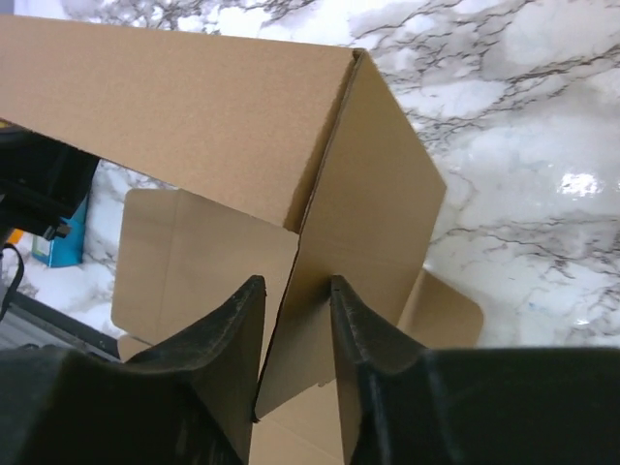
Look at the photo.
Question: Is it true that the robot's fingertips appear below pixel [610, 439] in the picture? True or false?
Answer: false

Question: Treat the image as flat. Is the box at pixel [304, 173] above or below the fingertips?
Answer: above

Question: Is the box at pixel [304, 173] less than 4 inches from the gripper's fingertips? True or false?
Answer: true

